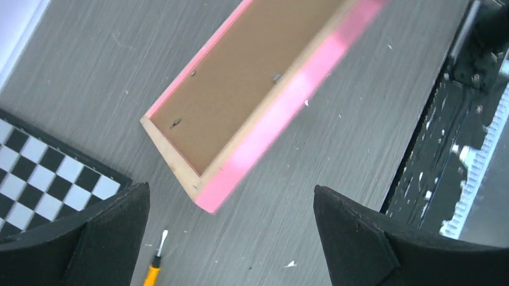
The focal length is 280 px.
Operator: Say whether the orange-handled screwdriver @ (149, 283) is left of the gripper. (Y/N)
Robot: Y
Operator: how much further does the gripper need to advance to be level with the orange-handled screwdriver @ (149, 283)
[cm] No need to be exact. Number only.
Robot: 5
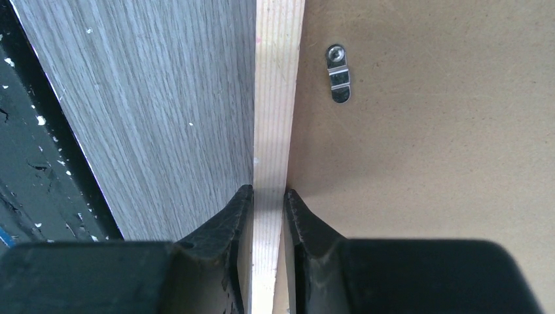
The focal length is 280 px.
Operator: Say whether the black base rail @ (26, 163) is left of the gripper. (Y/N)
Robot: Y
Operator: how much further does the gripper need to advance to be level with the black base rail @ (26, 163)
[cm] No need to be exact. Number only.
Robot: 1
